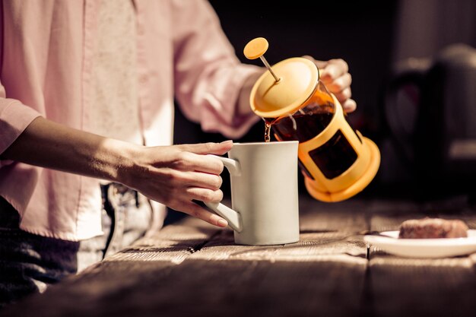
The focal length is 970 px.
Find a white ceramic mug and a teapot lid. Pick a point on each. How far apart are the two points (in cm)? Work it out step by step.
White ceramic mug: at (262, 193), depth ≈ 108.7 cm
Teapot lid: at (284, 87), depth ≈ 109.2 cm
Difference across the image ≈ 12.2 cm
Depth difference = 109.2 - 108.7 = 0.5 cm
Straight-line distance = sqrt(difference across the image^2 + depth difference^2) = sqrt(12.2^2 + 0.5^2) = 12.2 cm
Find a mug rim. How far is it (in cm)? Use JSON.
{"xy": [266, 143], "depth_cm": 107.5}
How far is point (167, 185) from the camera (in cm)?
108.6
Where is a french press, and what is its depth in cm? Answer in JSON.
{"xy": [312, 127], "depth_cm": 113.6}
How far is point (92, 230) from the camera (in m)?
1.27
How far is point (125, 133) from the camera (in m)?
1.39
